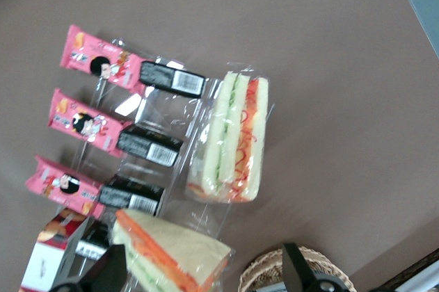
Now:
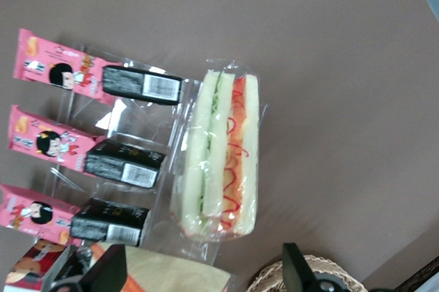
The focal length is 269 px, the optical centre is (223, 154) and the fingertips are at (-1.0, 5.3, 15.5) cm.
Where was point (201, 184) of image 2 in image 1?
[218, 158]
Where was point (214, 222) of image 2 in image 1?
[226, 187]
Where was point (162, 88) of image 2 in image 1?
[188, 83]
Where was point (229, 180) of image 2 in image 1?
[240, 157]
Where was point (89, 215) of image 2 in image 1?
[115, 186]
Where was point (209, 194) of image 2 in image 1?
[224, 165]
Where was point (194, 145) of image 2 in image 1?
[214, 128]
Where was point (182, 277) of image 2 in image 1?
[191, 243]
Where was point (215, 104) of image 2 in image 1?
[232, 99]
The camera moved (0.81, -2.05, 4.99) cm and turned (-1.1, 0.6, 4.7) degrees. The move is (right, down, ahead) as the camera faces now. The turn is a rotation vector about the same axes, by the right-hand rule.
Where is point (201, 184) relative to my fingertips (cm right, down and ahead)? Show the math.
Match in image 1: (218, 158)
Lens distortion: small
Corrected for the turn = (218, 158) rotated by (1.1, -0.6, -4.7) degrees = (215, 153)
Parallax in y = 153 - 184 = -31 px
Pixels from centre = 153 - 154 = -1 px
Depth = (focal length * move down - pixels from centre * move ahead) / parallax = (269 * (-2.05) - (-1) * 4.99) / (-31) = (-551.45 - (-4.99)) / (-31) = -546.46 / (-31) = 17.6 cm
Right of the camera = (x - centre x) * depth / focal length = (201 - 223) * 17.6 / 269 = -1.4 cm
Down from the camera = (y - centre y) * depth / focal length = (184 - 154) * 17.6 / 269 = 2.0 cm
From the fingertips = (right, down, depth) - fingertips = (-1.4, 2.0, 17.6) - (-1.0, 5.3, 15.5) = (-0.4, -3.3, 2.1) cm
Between the fingers? no
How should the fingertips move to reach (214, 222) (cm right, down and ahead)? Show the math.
Match in image 1: (226, 187)
Lens distortion: small
Corrected for the turn = (226, 187) rotated by (1.1, -0.6, -4.7) degrees = (226, 182)
Parallax in y = 182 - 222 = -40 px
Pixels from centre = 182 - 154 = 28 px
Depth = (focal length * move down - pixels from centre * move ahead) / parallax = (269 * (-2.05) - 28 * 4.99) / (-40) = (-551.45 - 139.72) / (-40) = -691.17 / (-40) = 17.3 cm
Right of the camera = (x - centre x) * depth / focal length = (214 - 223) * 17.3 / 269 = -0.6 cm
Down from the camera = (y - centre y) * depth / focal length = (222 - 154) * 17.3 / 269 = 4.4 cm
From the fingertips = (right, down, depth) - fingertips = (-0.6, 4.4, 17.3) - (-1.0, 5.3, 15.5) = (0.4, -0.9, 1.8) cm
Between the fingers? no
